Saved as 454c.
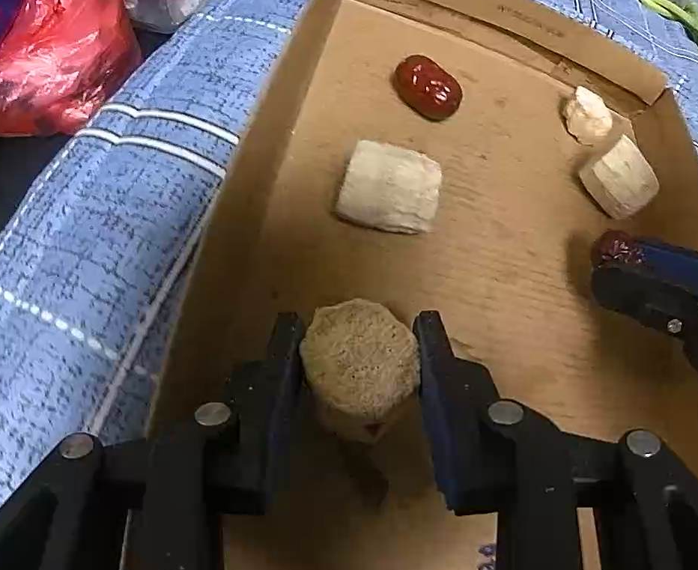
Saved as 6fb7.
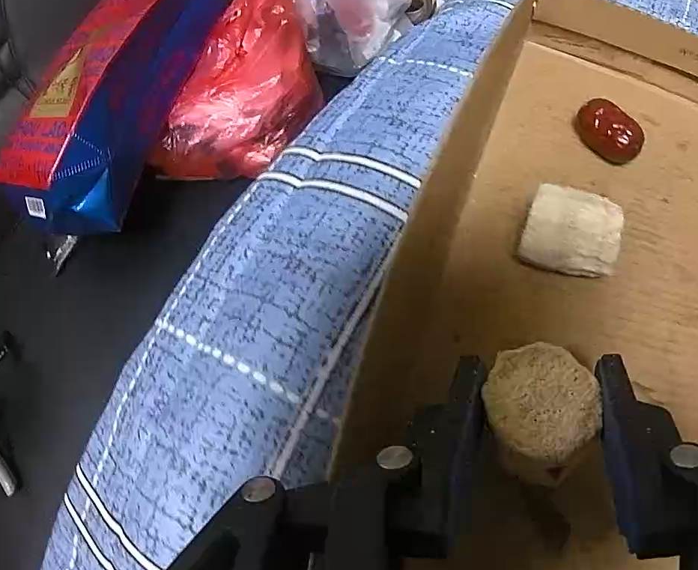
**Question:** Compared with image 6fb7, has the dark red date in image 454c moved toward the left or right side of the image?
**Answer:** Left

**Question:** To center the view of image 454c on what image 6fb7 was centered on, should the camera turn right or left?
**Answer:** Left

